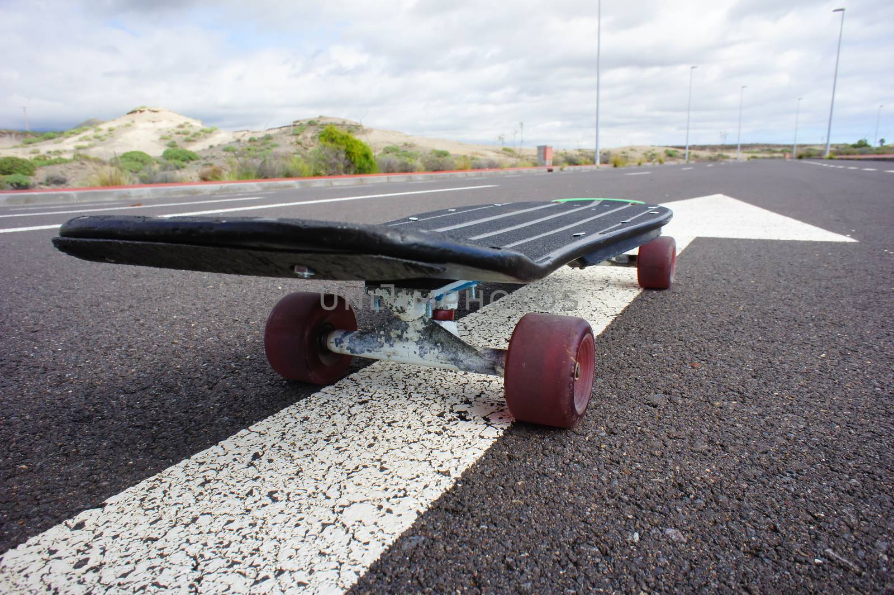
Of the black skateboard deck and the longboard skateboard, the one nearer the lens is the black skateboard deck.
